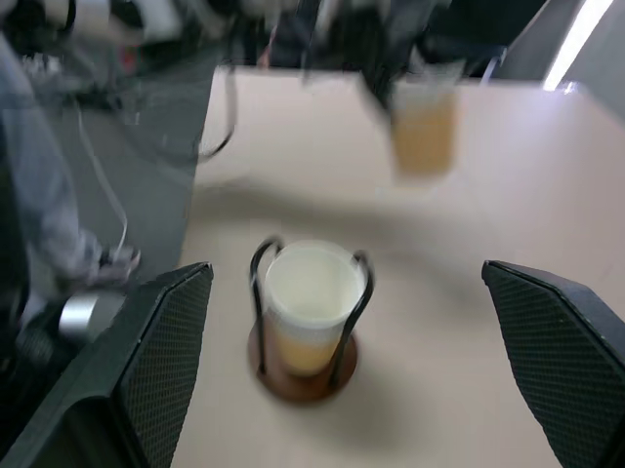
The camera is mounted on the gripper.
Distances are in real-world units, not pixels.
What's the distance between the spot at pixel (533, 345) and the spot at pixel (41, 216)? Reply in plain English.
approx 1170 mm
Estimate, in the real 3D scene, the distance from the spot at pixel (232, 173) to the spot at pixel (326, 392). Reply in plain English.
The distance is about 324 mm.
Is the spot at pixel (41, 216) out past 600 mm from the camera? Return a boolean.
true
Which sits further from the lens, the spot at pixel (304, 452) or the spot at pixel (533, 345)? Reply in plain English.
Farther: the spot at pixel (304, 452)
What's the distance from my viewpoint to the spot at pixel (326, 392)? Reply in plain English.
Looks like 338 mm.
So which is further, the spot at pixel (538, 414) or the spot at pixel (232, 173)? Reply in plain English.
The spot at pixel (232, 173), it's more distant.
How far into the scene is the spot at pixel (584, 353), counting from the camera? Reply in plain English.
Estimated at 66 mm.
